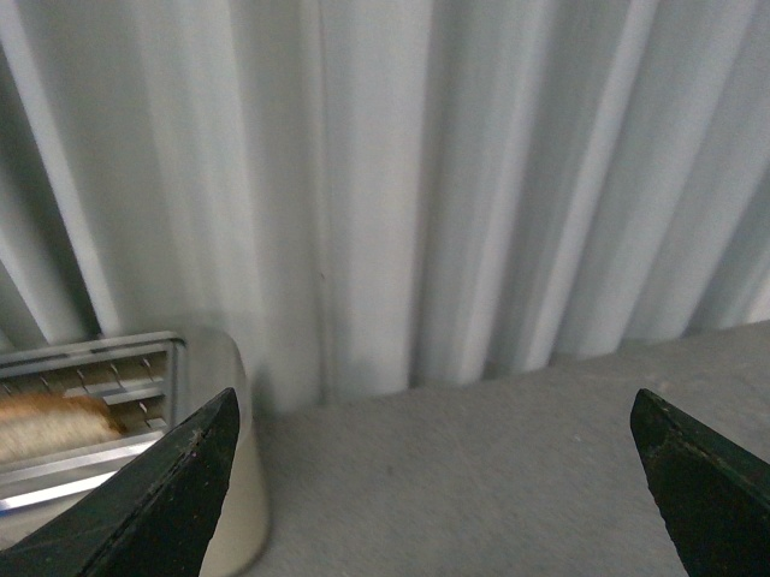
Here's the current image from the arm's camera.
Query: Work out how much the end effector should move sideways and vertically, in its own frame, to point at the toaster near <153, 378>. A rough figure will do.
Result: 19 cm left; 18 cm down
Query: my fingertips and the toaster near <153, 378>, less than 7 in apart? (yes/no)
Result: no
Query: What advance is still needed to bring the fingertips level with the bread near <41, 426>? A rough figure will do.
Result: ~14 cm
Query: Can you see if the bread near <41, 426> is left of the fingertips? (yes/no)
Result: yes
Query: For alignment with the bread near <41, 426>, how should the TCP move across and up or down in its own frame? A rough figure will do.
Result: 22 cm left; 15 cm down
